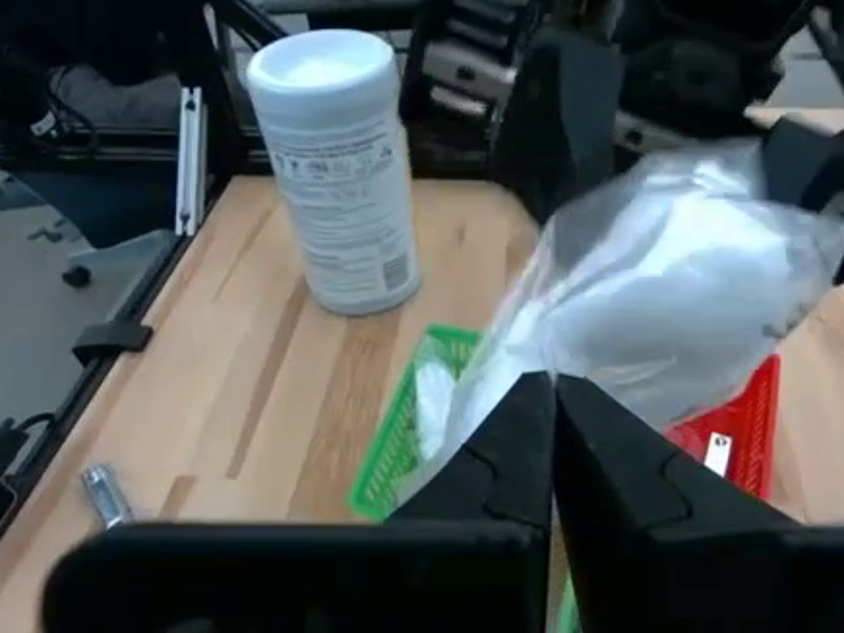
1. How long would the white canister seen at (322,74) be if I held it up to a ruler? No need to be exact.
230 mm
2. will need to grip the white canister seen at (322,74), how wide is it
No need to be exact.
97 mm
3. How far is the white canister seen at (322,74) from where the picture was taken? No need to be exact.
428 mm
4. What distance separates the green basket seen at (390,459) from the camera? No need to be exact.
413 mm
